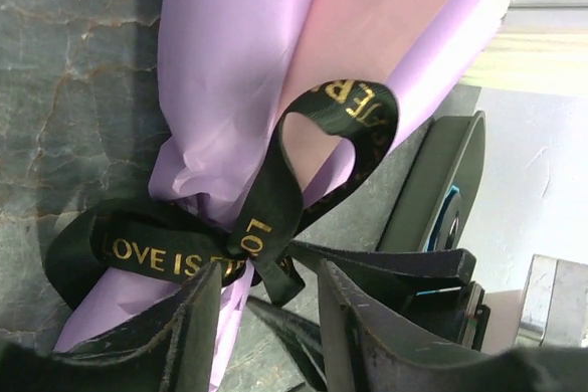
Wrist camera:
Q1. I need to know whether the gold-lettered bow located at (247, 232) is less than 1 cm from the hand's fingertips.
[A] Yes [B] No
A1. [B] No

